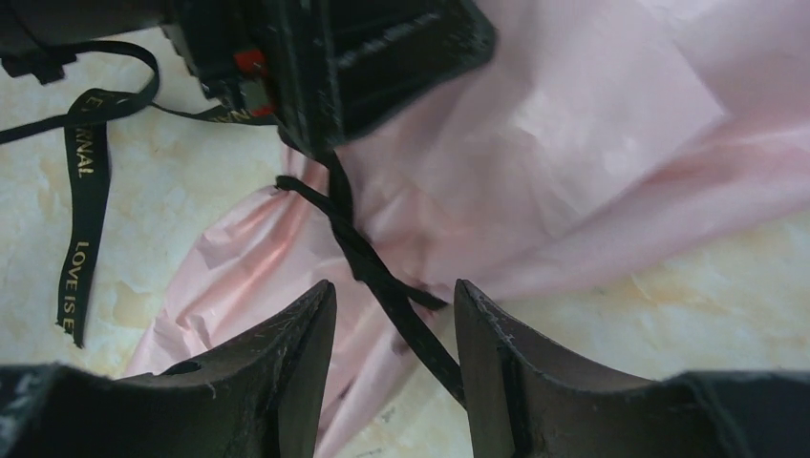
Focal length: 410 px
Relative to where the hand is now, is the pink paper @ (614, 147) left or right?
Right, judging by the image.
How far off is the pink paper from whoever took this picture?
About 13 cm.
